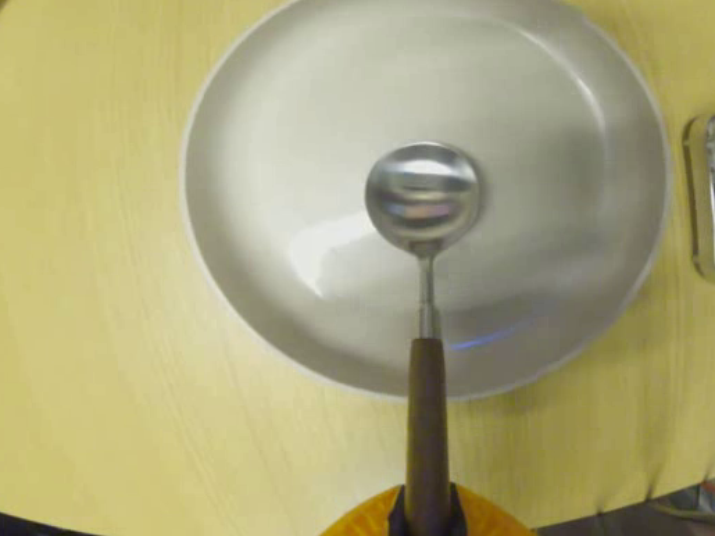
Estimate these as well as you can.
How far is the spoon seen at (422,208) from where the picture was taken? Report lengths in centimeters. Around 18.9 cm.
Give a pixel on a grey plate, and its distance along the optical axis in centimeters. (317,70), 19.2 cm
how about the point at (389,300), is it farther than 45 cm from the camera No.
